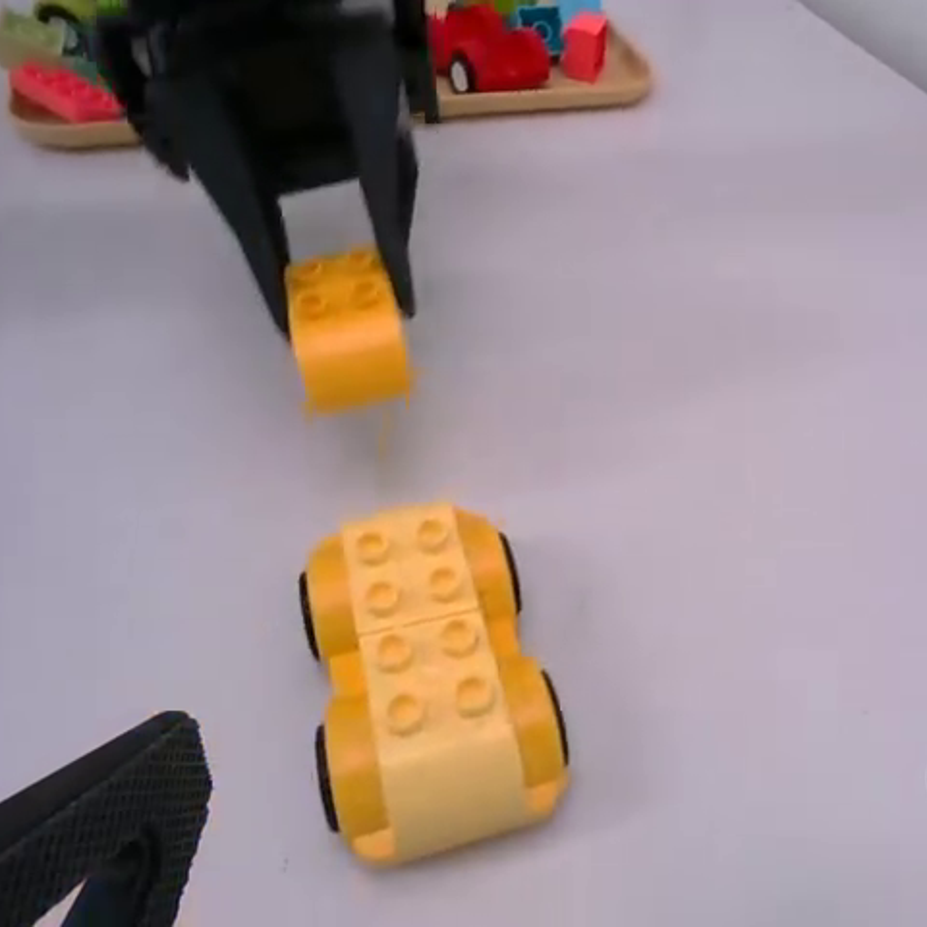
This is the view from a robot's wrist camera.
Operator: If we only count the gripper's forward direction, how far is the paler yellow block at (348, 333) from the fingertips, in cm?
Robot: 14.4
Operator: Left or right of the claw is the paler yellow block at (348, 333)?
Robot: left
